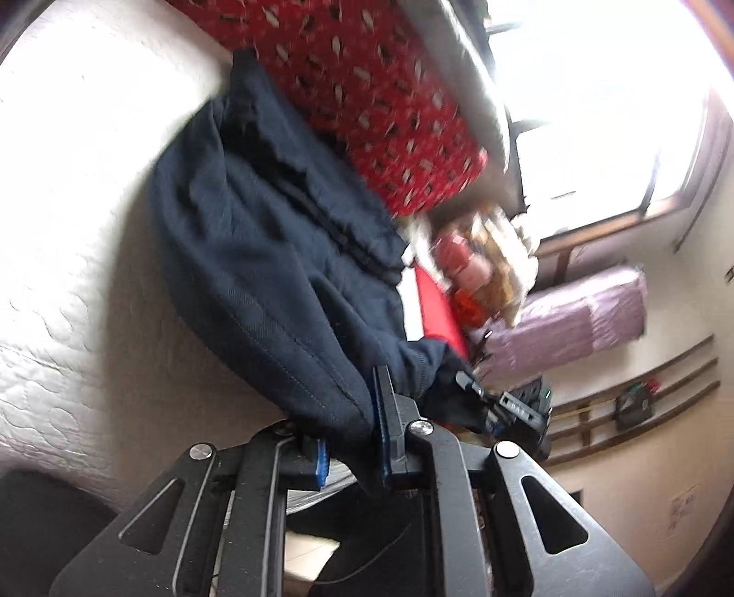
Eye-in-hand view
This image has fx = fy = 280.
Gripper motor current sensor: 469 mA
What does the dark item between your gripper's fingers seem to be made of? Fabric
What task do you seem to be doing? Handling or folding a garment
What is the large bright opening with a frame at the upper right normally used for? Letting in light and air
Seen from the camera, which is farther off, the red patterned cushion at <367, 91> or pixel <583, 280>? Looks like pixel <583, 280>.
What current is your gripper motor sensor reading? 469 mA
